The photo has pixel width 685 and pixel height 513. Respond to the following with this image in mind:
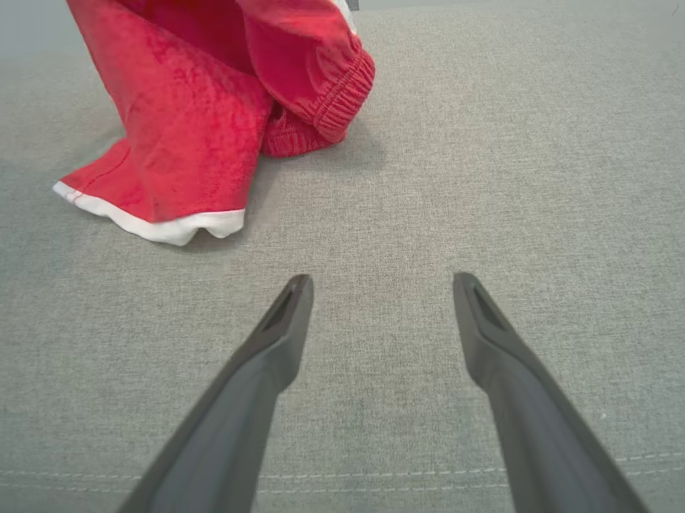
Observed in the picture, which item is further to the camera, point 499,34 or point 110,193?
point 499,34

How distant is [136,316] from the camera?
0.193 meters

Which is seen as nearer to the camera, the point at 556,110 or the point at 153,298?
the point at 153,298

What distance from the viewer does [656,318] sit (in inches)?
6.23

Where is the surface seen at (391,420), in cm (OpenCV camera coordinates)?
(2.2, 7.5, 15.8)

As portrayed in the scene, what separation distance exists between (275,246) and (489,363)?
0.146 meters

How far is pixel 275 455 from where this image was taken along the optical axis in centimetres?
16.0

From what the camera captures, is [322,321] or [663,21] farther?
[663,21]

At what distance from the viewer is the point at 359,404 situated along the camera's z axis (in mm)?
162

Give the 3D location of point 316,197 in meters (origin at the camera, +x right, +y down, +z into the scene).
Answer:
(-0.015, -0.036, 0.215)

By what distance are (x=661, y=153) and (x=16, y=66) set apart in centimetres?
62.5

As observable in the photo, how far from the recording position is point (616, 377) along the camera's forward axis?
0.150 meters

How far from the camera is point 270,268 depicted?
7.68 inches

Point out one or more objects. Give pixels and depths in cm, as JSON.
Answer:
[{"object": "garment", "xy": [198, 128], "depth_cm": 19.7}]

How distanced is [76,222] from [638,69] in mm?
432

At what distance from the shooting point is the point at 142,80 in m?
0.192

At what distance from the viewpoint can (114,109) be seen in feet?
0.981
